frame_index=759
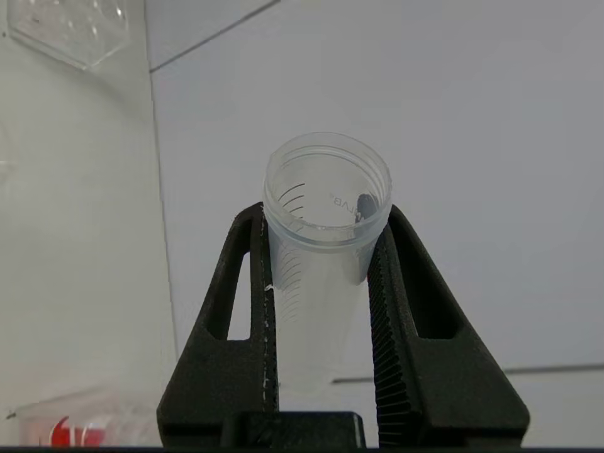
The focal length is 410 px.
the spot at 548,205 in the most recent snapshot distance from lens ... 0.322 m
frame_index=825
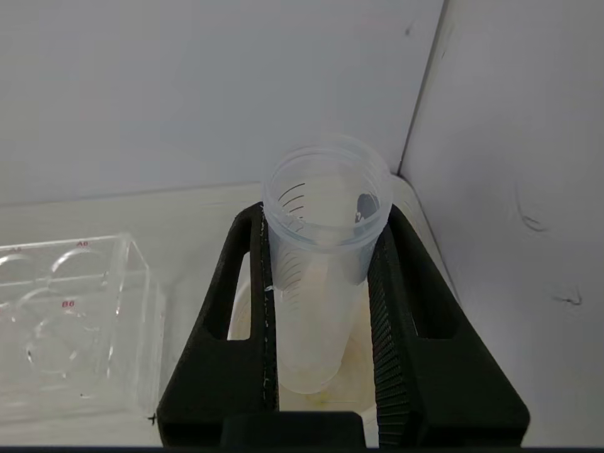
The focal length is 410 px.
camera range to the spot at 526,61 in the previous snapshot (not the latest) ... 0.338 m
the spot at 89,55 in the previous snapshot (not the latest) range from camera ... 0.445 m
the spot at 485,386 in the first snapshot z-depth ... 0.096 m
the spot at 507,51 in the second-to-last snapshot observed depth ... 0.346 m
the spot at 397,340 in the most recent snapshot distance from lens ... 0.085 m
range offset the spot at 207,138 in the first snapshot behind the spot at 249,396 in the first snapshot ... 0.385 m
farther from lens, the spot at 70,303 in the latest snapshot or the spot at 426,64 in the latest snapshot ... the spot at 426,64 in the latest snapshot
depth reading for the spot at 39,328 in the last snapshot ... 0.216 m
